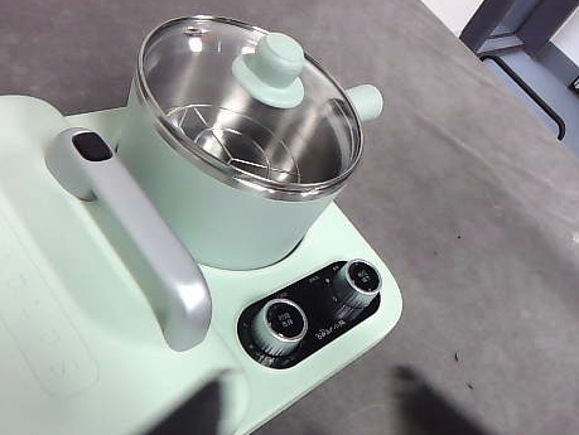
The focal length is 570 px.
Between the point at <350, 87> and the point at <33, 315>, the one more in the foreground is the point at <33, 315>.
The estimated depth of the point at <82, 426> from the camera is 0.267 m.
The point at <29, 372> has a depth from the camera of 0.274 m.
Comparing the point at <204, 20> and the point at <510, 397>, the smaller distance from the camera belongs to the point at <204, 20>.
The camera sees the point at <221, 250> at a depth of 0.380 m.
